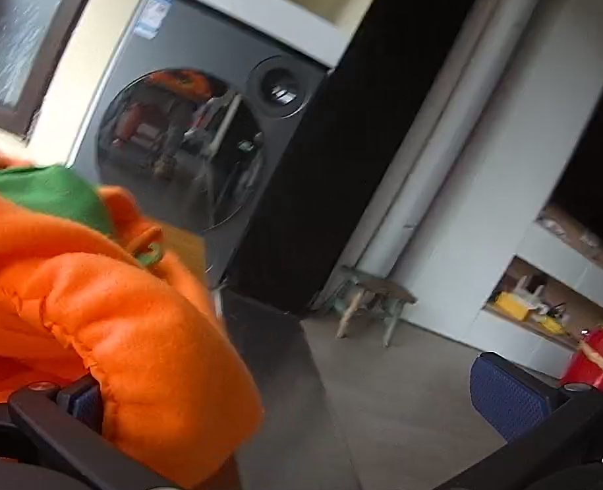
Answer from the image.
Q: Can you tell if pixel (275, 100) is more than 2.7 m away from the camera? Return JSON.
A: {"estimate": false}
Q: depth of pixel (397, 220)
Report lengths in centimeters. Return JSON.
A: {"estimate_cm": 210.1}
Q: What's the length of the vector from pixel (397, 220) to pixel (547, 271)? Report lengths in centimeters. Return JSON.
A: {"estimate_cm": 126.5}
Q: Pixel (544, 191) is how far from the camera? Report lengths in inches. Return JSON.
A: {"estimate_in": 96.8}
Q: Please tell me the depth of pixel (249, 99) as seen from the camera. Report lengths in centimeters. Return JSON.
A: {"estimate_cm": 151.8}
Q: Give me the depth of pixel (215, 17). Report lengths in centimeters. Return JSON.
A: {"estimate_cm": 140.4}
